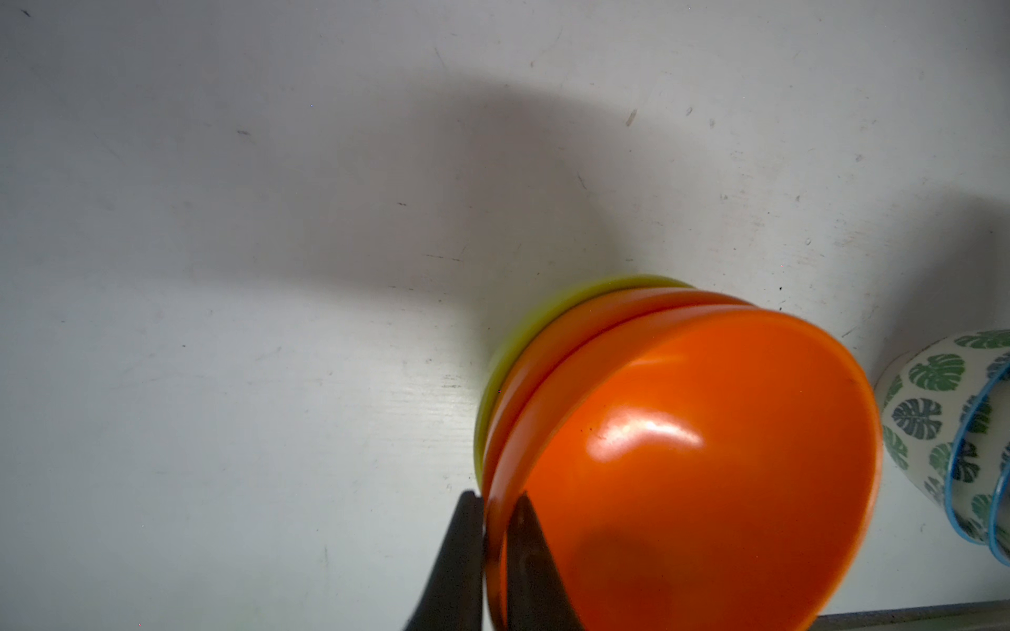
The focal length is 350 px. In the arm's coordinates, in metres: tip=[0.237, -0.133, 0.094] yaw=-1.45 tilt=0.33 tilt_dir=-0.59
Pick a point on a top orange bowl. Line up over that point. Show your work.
Top orange bowl: pixel (710, 465)
Where the gripper would land: (463, 380)
Offset right in the picture ≈ 0.081 m
Offset up in the picture ≈ -0.010 m
Picture right, in the arm's axes = (cos(yaw), sin(yaw)) = (cos(-1.45), sin(-1.45)) = (0.121, -0.993)
Picture up, in the arm's axes = (-sin(yaw), cos(yaw)) = (0.993, 0.121)
Move = offset right × picture right + offset up × picture up = 0.081 × (0.121, -0.993) + (-0.010) × (0.993, 0.121) = (0.000, -0.082) m
New position = tip + move = (0.237, -0.133) + (0.000, -0.082) = (0.237, -0.215) m
Distance to move = √(0.000² + (-0.082)²) = 0.082 m
Lined up to begin with (within 0.02 m)? 0.082 ≥ 0.02, so no
